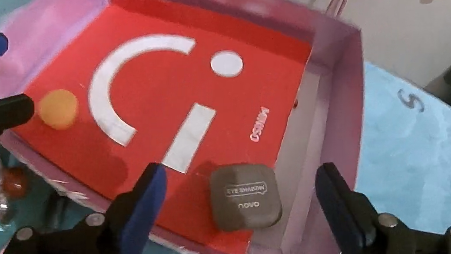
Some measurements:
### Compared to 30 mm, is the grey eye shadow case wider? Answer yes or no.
Yes

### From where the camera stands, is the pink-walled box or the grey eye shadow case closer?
The grey eye shadow case

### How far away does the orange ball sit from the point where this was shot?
Approximately 188 mm

